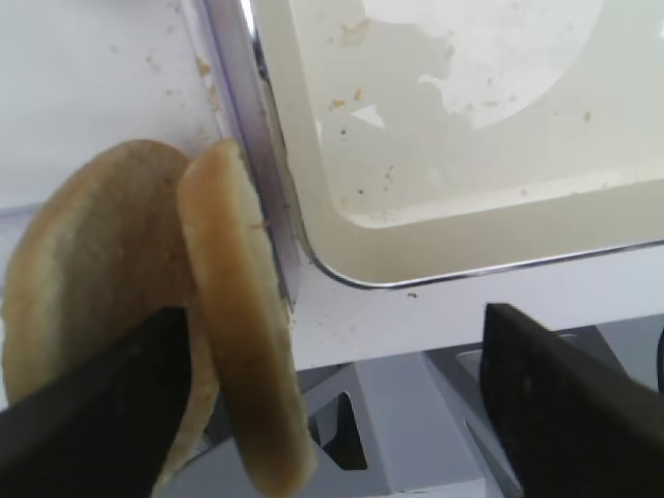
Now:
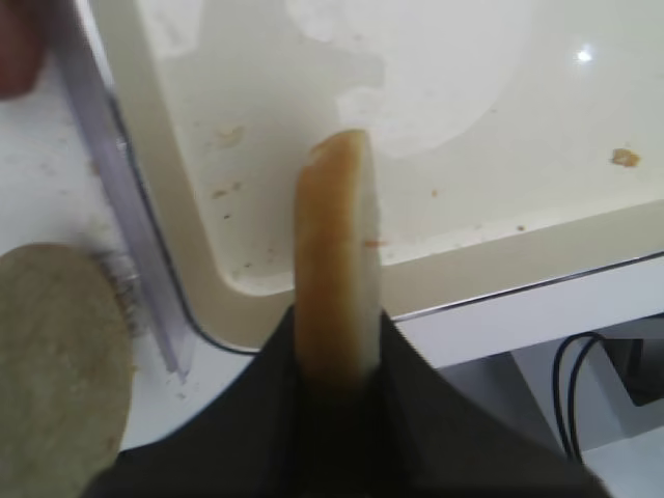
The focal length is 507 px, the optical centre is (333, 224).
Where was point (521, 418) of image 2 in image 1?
hidden
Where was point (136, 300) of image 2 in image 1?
hidden
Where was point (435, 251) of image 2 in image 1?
[575, 187]
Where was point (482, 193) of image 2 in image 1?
[644, 118]
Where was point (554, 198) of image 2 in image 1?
out of view
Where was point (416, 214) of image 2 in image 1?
[560, 140]
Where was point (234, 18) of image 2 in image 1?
out of view
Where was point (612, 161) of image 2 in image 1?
out of view
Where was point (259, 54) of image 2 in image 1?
out of view
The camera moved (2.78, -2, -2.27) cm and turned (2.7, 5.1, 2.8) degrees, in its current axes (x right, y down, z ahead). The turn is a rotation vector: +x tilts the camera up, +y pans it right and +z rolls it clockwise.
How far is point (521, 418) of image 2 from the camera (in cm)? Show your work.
Same point in image 1: hidden, so can't triangulate
Depth ≈ 41.2 cm
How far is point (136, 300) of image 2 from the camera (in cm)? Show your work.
Same point in image 1: hidden, so can't triangulate
Depth ≈ 20.4 cm
